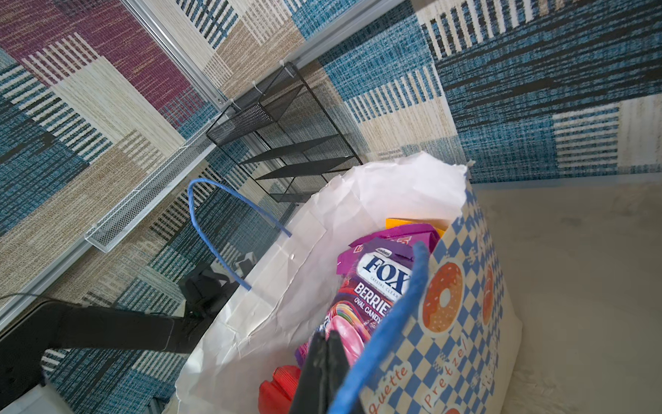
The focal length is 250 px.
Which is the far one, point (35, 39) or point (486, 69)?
Point (35, 39).

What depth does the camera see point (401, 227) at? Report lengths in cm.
Approximately 30.6 centimeters.

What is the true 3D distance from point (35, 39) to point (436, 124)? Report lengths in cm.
Approximately 89.6 centimeters.

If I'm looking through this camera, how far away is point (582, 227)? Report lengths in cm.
Approximately 37.8 centimeters.

